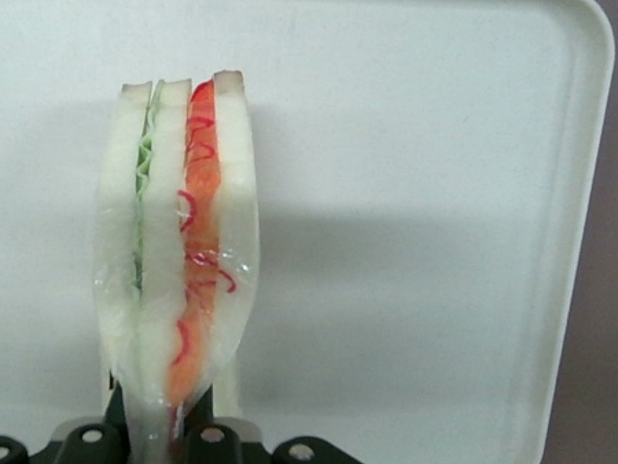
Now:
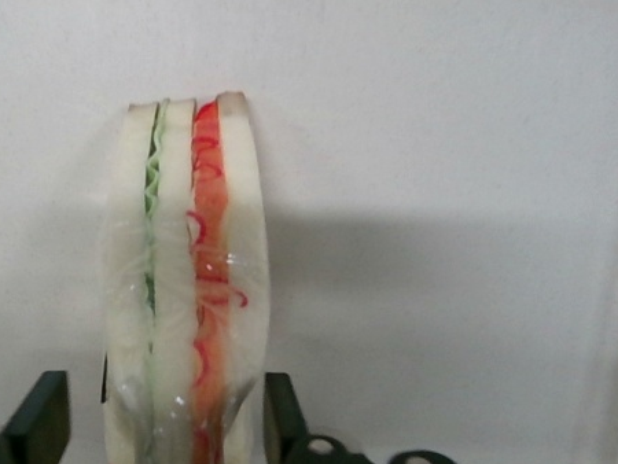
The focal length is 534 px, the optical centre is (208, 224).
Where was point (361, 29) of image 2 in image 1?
[326, 44]
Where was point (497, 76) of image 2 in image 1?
[440, 83]
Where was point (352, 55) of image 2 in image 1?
[318, 66]
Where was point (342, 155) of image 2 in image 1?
[312, 151]
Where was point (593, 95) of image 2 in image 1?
[520, 99]
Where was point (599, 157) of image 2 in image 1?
[525, 150]
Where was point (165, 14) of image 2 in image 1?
[159, 32]
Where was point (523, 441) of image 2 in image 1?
[469, 393]
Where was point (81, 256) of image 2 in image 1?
[89, 240]
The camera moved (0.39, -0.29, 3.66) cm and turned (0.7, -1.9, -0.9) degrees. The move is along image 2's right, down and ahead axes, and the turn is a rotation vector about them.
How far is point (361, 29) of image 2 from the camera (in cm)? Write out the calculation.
Match in image 1: (326, 44)
Lens distortion: small
Corrected for the turn = (326, 44) rotated by (-0.7, 1.9, 0.9) degrees = (347, 52)
Disparity in y = 52 − 29 = 23 px
Pixels from centre = 52 − 224 = -172 px
Depth = (focal length × move down − pixels from centre × move ahead) ÷ disparity = (534 × (-0.29) − (-172) × 3.66) ÷ 23 = (-154.86 − (-629.52)) ÷ 23 = 474.66 ÷ 23 = 20.6 cm
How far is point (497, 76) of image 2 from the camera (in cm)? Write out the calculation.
Match in image 1: (440, 83)
Lens distortion: small
Corrected for the turn = (440, 83) rotated by (-0.7, 1.9, 0.9) degrees = (463, 92)
Disparity in x = 463 − 497 = -34 px
Pixels from centre = 463 − 208 = 255 px
Depth = (focal length × move right − pixels from centre × move ahead) ÷ disparity = (534 × 0.39 − 255 × 3.66) ÷ (-34) = (208.26 − 933.3) ÷ (-34) = -725.04 ÷ (-34) = 21.3 cm
